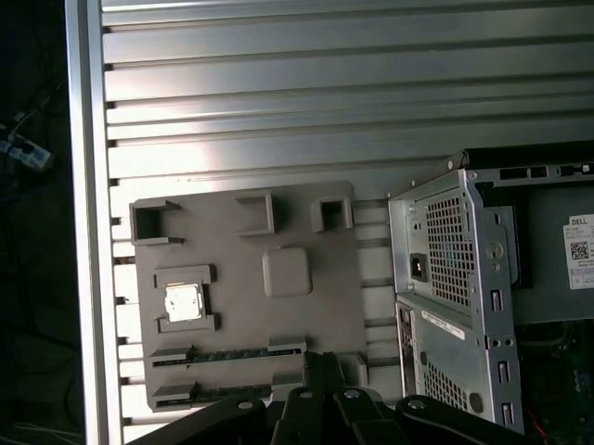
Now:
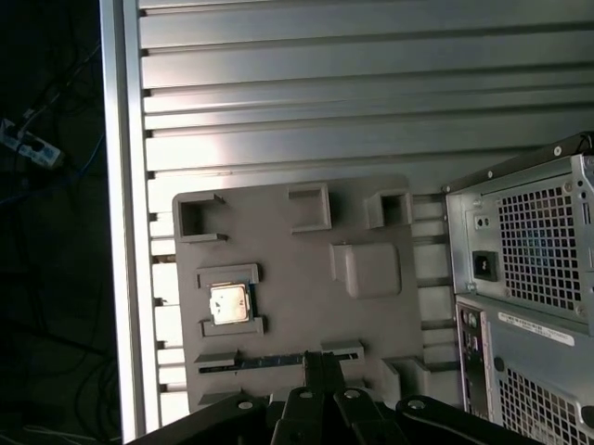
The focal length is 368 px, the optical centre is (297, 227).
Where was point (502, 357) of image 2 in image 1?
[425, 352]
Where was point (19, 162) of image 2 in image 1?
[9, 165]
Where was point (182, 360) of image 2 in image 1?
[141, 355]
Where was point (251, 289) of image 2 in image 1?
[204, 289]
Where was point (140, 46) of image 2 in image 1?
[104, 61]
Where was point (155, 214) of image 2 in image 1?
[118, 218]
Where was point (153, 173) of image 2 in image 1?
[116, 180]
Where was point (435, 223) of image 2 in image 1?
[381, 227]
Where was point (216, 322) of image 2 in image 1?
[171, 319]
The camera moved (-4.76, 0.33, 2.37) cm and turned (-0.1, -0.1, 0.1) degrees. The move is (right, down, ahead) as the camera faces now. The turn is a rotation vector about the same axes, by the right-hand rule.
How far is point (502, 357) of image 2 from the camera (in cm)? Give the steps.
Match in image 1: (425, 352)
Lens distortion: small
Corrected for the turn = (425, 352) rotated by (0.1, 0.1, -0.1) degrees = (426, 351)
Shift in x = 426 − 502 = -76 px
Pixels from centre = 426 − 297 = 129 px
Depth = (focal length × move right − pixels from centre × move ahead) / shift = (368 × (-4.76) − 129 × 2.37) / (-76) = (-1751.68 − 305.73) / (-76) = -2057.41 / (-76) = 27.1 cm
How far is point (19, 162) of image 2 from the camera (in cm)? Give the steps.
Match in image 1: (9, 165)
Lens distortion: small
Corrected for the turn = (9, 165) rotated by (0.1, 0.1, -0.1) degrees = (10, 165)
Shift in x = 10 − 19 = -9 px, too small to triangulate
Depth by eye ≈ 115.0 cm
